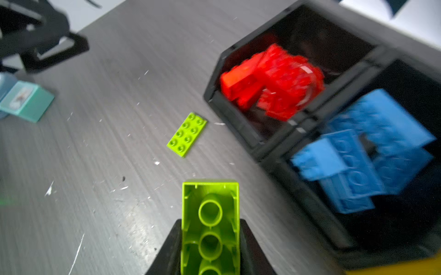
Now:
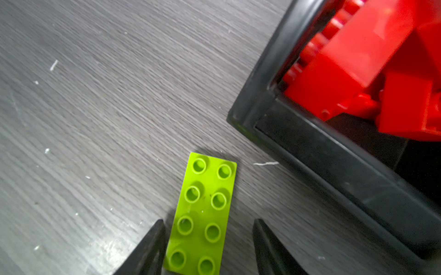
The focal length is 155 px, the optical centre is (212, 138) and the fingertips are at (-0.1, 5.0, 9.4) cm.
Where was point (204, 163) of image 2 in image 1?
[193, 116]
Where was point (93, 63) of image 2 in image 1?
[161, 73]
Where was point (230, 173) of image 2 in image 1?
[201, 122]
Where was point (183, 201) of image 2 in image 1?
[181, 127]
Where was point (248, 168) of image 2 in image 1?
[212, 124]
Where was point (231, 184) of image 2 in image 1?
[200, 127]
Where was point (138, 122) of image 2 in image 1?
[173, 99]
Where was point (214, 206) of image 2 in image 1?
[190, 131]
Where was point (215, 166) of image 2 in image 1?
[196, 118]
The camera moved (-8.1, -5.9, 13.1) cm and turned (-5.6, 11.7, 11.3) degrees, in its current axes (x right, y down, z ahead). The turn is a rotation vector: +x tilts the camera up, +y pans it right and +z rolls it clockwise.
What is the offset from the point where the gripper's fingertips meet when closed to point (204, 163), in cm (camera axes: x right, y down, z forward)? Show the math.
Same point in image 1: (193, 116)
Lens distortion: small
With the camera's turn undone = (193, 116) rotated by (5.6, -11.7, -11.3) degrees = (153, 107)
Disparity in y = 107 - 163 = -56 px
Pixels from centre = 107 - 138 = -31 px
Depth = (focal length * move down - pixels from centre * move ahead) / disparity = (155 * (-5.9) - (-31) * 13.1) / (-56) = (-914.5 - (-406.1)) / (-56) = -508.4 / (-56) = 9.1 cm
Right of the camera = (x - centre x) * depth / focal length = (204 - 212) * 9.1 / 155 = -0.5 cm
Down from the camera = (y - centre y) * depth / focal length = (163 - 138) * 9.1 / 155 = 1.5 cm
From the fingertips = (right, down, depth) - fingertips = (-0.5, 1.5, 9.1) - (-0.1, 5.0, 9.4) = (-0.4, -3.5, -0.3) cm
Between the fingers? no
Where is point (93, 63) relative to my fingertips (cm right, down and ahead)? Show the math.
Same point in image 1: (161, 73)
Lens distortion: small
With the camera's turn undone = (161, 73) rotated by (5.6, -11.7, -11.3) degrees = (104, 63)
Disparity in x = 104 - 93 = 11 px
Pixels from centre = 104 - 212 = -108 px
Depth = (focal length * move right - pixels from centre * move ahead) / disparity = (155 * (-8.1) - (-108) * 13.1) / 11 = (-1255.5 - (-1414.8)) / 11 = 159.3 / 11 = 14.5 cm
Right of the camera ~ -11.2 cm
Down from the camera ~ -6.6 cm
From the fingertips = (right, down, depth) - fingertips = (-11.2, -6.6, 14.5) - (-0.1, 5.0, 9.4) = (-11.1, -11.6, 5.1) cm
Between the fingers? no
